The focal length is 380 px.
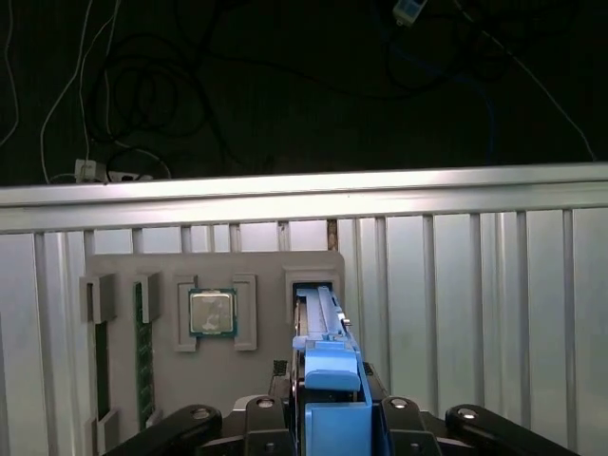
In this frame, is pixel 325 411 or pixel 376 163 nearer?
pixel 325 411

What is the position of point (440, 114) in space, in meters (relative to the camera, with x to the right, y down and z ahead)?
(0.411, -0.358, 1.128)

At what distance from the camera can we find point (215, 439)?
9.9 centimetres

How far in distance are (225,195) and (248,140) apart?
2.796 feet

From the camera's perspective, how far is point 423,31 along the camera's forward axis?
1113 mm

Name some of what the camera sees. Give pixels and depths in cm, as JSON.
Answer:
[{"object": "grey tray", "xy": [257, 271], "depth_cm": 29.8}, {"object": "slatted metal table", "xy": [475, 286], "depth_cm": 31.2}, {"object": "disk", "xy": [322, 324], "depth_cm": 17.5}, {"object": "square processor chip", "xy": [211, 312], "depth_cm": 28.7}]

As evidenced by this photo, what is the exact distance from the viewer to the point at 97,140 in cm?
111.7

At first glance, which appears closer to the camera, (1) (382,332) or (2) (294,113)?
(1) (382,332)

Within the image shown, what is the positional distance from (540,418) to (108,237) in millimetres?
391

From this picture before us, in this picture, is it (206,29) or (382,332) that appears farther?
(206,29)

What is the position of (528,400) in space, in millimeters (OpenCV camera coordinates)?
(191, 142, 316)

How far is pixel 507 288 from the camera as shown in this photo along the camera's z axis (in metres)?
0.313

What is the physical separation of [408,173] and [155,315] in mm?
231

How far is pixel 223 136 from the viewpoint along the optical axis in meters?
1.113

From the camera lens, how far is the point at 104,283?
0.925 ft

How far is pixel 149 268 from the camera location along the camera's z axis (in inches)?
11.64

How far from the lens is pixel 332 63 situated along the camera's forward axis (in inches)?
43.59

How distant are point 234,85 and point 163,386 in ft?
3.238
